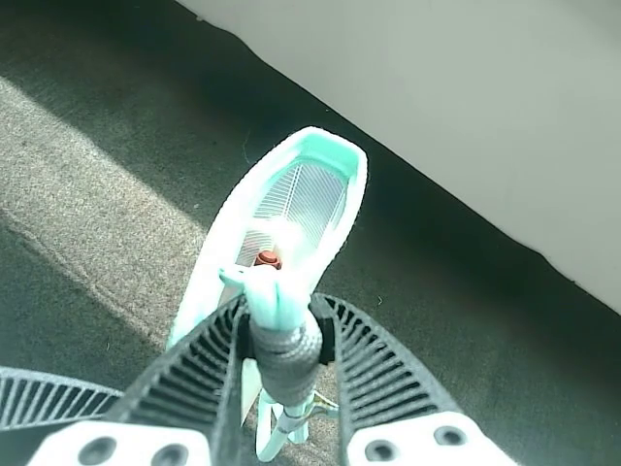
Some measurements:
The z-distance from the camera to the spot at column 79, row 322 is 13.2 in.
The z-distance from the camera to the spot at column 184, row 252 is 15.4 in.
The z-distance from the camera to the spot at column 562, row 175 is 15.1 in.
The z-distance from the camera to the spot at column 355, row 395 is 3.5 in.
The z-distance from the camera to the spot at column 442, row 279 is 17.3 in.
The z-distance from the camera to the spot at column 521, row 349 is 16.5 in.
